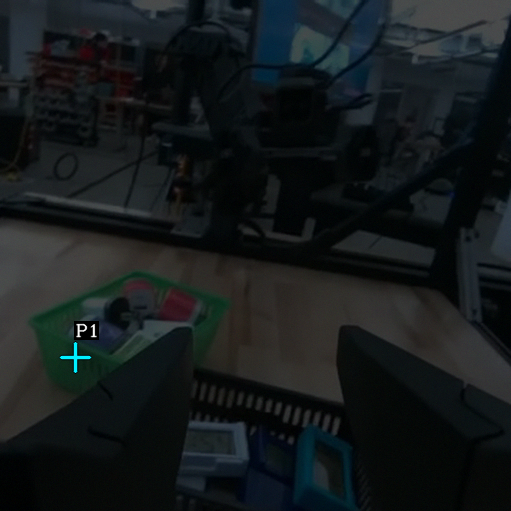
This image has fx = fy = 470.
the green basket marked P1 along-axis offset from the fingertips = 20.3 cm
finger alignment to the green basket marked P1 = 12.5 cm to the left, 12.9 cm down
